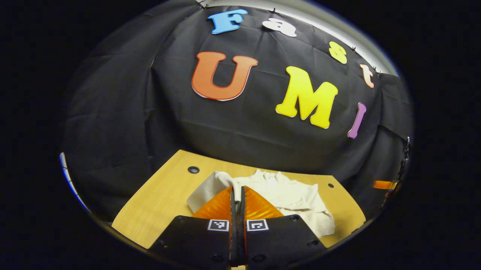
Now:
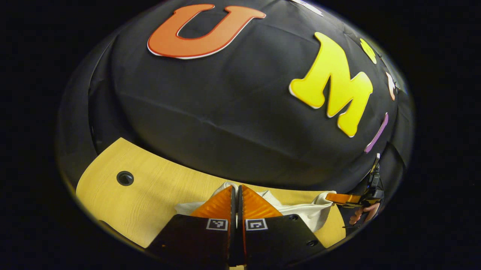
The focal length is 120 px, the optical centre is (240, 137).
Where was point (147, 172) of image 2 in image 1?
[205, 166]
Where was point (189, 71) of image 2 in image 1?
[226, 109]
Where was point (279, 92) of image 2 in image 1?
[272, 113]
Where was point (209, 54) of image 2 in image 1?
[234, 97]
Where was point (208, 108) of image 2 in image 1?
[239, 127]
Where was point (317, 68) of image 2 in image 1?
[289, 94]
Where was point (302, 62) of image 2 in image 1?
[280, 93]
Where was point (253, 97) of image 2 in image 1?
[259, 118]
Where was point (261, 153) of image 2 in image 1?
[269, 147]
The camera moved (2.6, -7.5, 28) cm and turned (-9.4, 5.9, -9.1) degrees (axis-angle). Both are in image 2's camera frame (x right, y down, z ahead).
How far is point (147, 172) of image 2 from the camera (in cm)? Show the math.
Same point in image 1: (205, 166)
Lens distortion: too large to triangulate
Depth by eye ≈ 24.1 cm
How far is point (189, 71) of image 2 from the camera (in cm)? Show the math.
Same point in image 1: (226, 109)
Lens distortion: too large to triangulate
Depth by eye ≈ 21.3 cm
